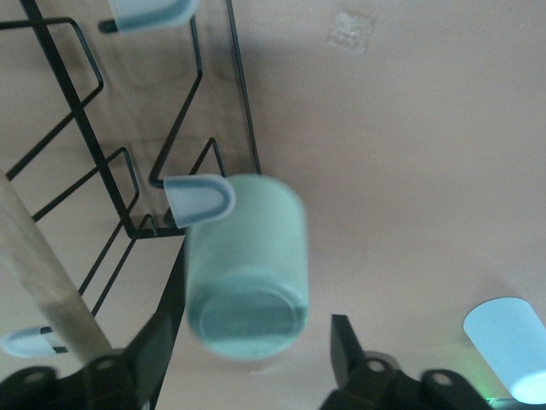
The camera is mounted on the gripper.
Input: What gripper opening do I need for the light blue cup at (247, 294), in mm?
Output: 63 millimeters
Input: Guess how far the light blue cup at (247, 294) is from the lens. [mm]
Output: 156 millimeters
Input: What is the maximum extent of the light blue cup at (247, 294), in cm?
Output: 10.8 centimeters
